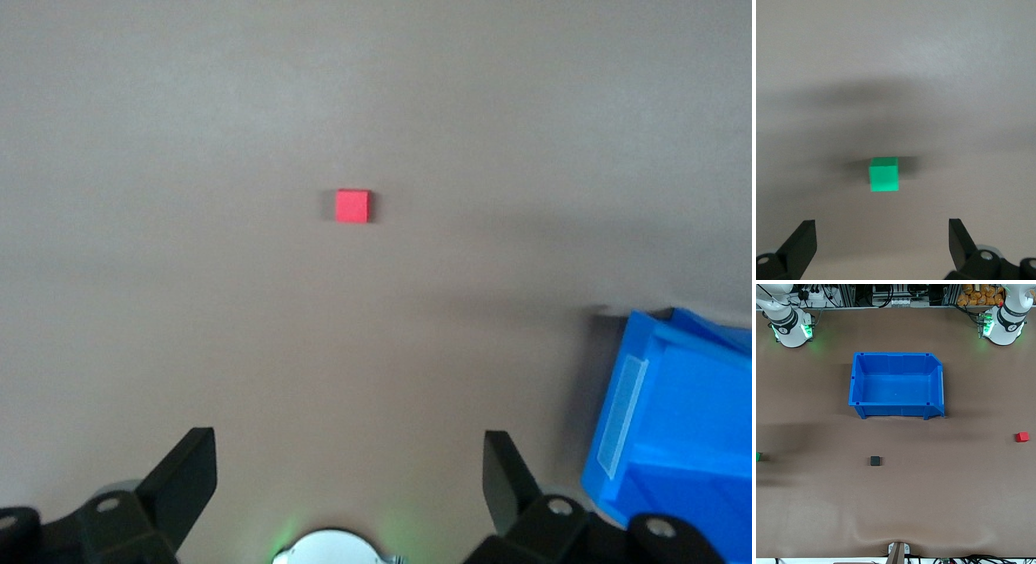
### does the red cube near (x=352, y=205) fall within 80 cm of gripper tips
yes

